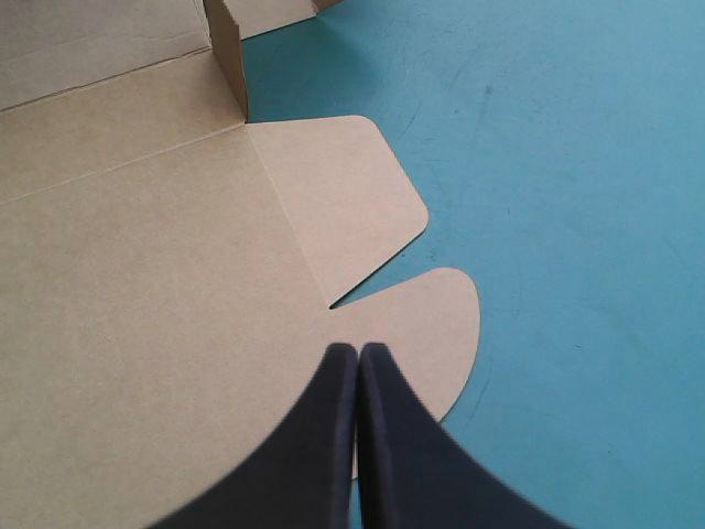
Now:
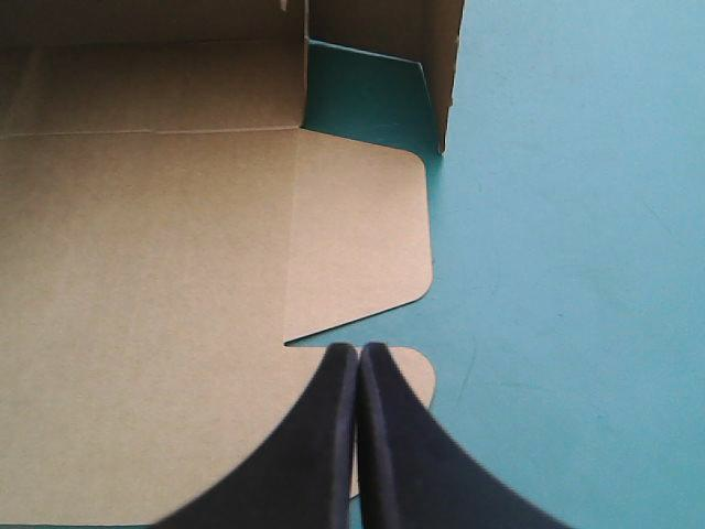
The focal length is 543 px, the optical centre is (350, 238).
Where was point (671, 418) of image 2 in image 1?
[680, 461]
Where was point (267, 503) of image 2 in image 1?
on the gripper
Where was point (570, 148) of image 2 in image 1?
[603, 185]
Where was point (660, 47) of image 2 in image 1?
[700, 99]
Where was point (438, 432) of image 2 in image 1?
on the gripper
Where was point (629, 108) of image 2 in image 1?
[665, 154]
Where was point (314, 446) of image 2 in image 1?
on the gripper
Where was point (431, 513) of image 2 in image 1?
on the gripper
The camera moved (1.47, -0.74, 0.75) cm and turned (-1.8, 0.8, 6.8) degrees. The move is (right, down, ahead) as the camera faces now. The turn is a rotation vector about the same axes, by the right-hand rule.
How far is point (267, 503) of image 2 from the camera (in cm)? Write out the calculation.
Same point in image 1: it moves with the camera, so can't triangulate
Depth by eye ~ 6.4 cm
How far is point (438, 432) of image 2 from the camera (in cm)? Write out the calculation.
Same point in image 1: it moves with the camera, so can't triangulate
Depth by eye ~ 8.4 cm
